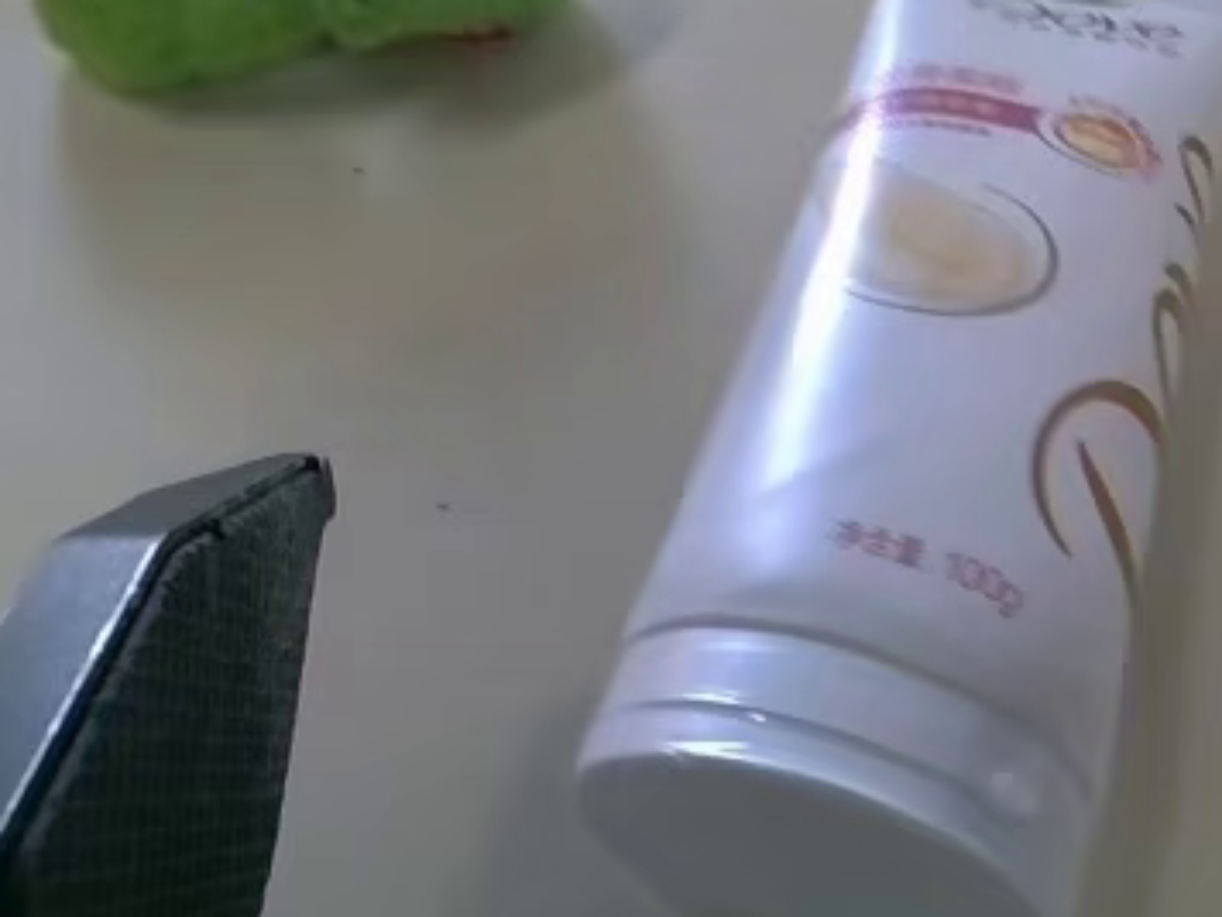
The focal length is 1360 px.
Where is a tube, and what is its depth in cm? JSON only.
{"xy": [856, 736], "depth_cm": 10.5}
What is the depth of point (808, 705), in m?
0.11
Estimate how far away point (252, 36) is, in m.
0.18
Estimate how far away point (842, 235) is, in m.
0.15
